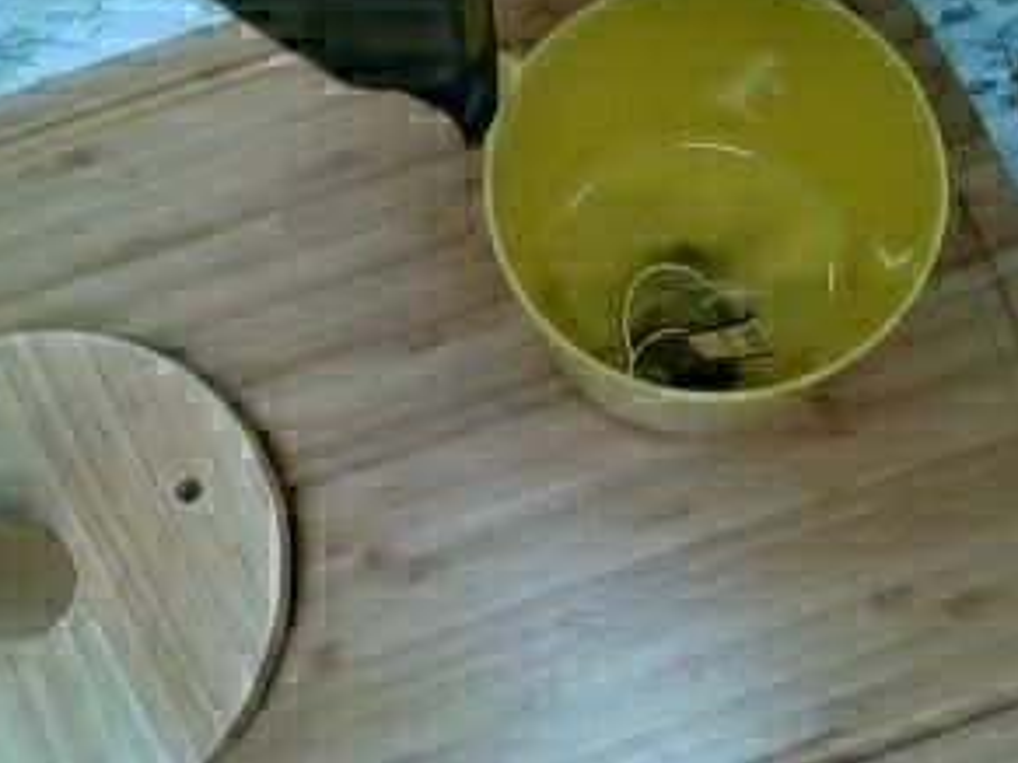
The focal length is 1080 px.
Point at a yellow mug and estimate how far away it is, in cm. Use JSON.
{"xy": [718, 127], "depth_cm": 31.6}
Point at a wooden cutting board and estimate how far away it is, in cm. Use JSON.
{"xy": [851, 582], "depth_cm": 30.4}
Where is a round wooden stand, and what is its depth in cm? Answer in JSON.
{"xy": [43, 530], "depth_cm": 29.4}
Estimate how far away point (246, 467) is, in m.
0.300
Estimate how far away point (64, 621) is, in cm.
29.1
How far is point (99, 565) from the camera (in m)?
0.294
